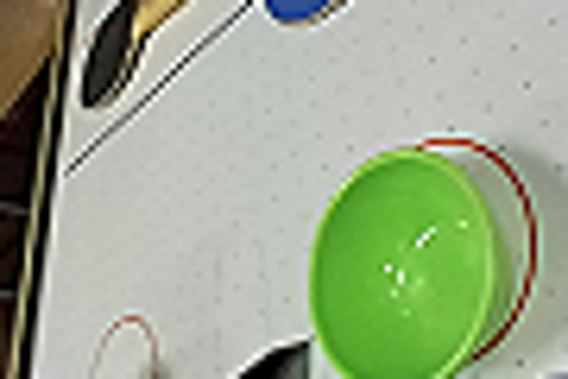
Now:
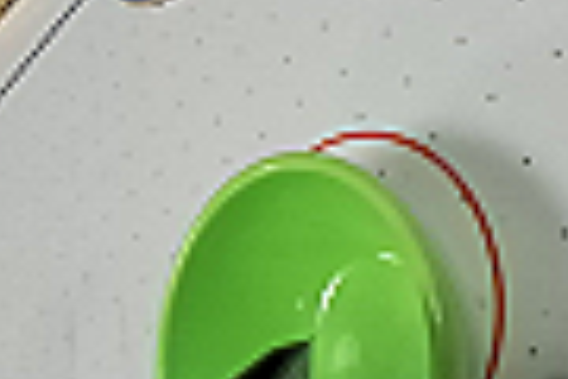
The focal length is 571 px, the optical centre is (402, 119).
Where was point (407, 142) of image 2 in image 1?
[482, 148]
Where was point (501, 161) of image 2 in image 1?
[544, 167]
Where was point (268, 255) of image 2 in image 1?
[382, 214]
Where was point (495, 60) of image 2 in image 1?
[548, 99]
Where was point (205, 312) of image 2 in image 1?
[338, 245]
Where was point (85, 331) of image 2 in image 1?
[230, 262]
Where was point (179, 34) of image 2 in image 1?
[319, 52]
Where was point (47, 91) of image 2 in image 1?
[206, 82]
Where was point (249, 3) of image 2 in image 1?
[375, 36]
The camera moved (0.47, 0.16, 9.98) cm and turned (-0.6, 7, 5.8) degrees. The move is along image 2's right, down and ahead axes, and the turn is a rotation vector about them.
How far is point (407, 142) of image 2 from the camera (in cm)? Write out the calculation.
In image 1: (482, 148)
Lens distortion: small
Corrected for the turn = (482, 148) rotated by (0.6, -7, -5.8) degrees = (414, 137)
Parallax in x = 414 - 407 = 7 px, too small to triangulate
Depth ≈ 20.8 cm
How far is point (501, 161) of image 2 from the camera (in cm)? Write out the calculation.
In image 1: (544, 167)
Lens distortion: small
Corrected for the turn = (544, 167) rotated by (0.6, -7, -5.8) degrees = (475, 149)
Parallax in x = 475 - 501 = -26 px
Pixels from centre = 475 - 402 = 73 px
Depth = (focal length · move right - pixels from centre · move ahead) / parallax = (571 · 0.47 - 73 · 9.98) / (-26) = (268.37 - 728.54) / (-26) = -460.17 / (-26) = 17.7 cm
